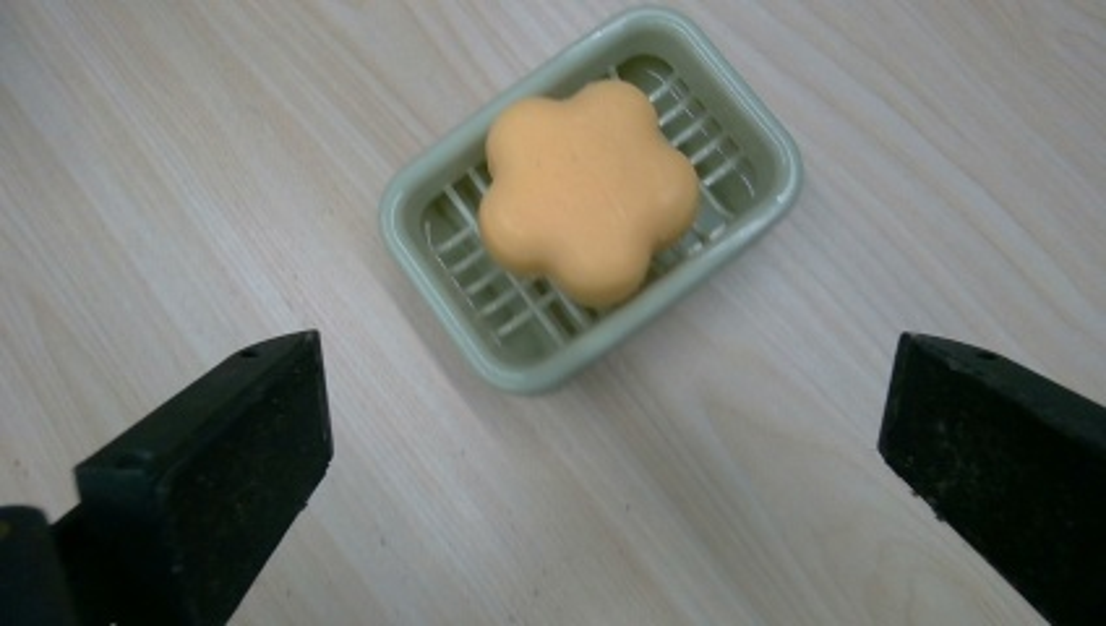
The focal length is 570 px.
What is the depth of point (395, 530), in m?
0.20
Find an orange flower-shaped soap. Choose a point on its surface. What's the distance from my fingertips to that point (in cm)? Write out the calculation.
Where the fingertips would meet: pixel (596, 356), depth: about 11.2 cm
Orange flower-shaped soap: pixel (588, 202), depth: about 15.9 cm
Ahead = object depth - fingertip depth = 15.9 - 11.2 = 4.7 cm
Right of the fingertips: about 0.2 cm
Down from the fingertips: about -4.0 cm
Total distance = sqrt(ahead^2 + right^2 + down^2) = sqrt(4.7^2 + 0.2^2 + (-4.0)^2) = 6.2 cm
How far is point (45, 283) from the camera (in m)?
0.22
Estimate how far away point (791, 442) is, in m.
0.20
